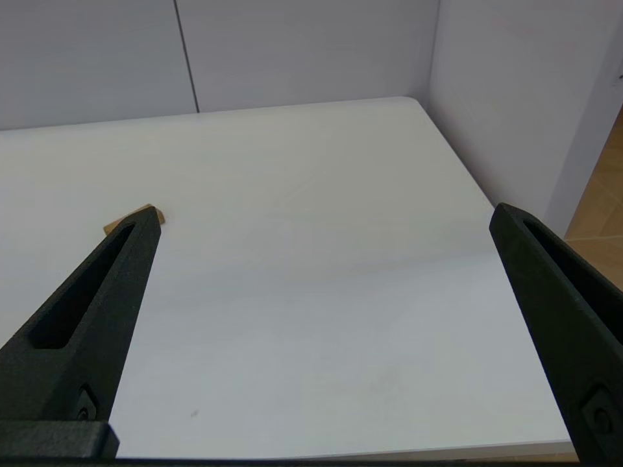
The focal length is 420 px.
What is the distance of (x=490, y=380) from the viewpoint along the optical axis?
0.292 metres

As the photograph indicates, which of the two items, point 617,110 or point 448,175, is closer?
point 617,110

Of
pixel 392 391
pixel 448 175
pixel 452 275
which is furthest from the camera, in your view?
pixel 448 175

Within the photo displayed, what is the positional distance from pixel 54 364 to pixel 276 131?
580 millimetres

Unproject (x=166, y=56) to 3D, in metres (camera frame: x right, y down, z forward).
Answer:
(-0.224, -0.274, 0.633)

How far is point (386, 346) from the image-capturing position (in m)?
0.316

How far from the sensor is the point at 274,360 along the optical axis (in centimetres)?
30.9

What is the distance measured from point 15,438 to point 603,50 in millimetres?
368

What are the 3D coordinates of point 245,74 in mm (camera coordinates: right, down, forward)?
(-105, -253, 661)

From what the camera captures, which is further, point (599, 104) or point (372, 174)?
point (372, 174)

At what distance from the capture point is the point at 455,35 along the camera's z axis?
565 millimetres

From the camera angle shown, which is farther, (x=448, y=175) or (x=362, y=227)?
(x=448, y=175)

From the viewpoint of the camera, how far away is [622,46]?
0.941 ft

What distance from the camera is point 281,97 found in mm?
690

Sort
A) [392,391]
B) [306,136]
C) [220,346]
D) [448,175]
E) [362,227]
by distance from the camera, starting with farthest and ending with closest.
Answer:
[306,136] → [448,175] → [362,227] → [220,346] → [392,391]

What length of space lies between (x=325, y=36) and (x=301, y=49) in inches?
1.59

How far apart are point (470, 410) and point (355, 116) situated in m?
0.478

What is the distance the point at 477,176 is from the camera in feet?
1.737

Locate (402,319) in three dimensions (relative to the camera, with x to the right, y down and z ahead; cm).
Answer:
(7.1, 6.8, 33.7)

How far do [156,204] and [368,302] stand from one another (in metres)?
0.278

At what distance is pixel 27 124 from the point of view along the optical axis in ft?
2.225

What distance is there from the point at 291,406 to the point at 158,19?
1.887ft

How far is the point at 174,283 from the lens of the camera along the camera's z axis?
376 millimetres
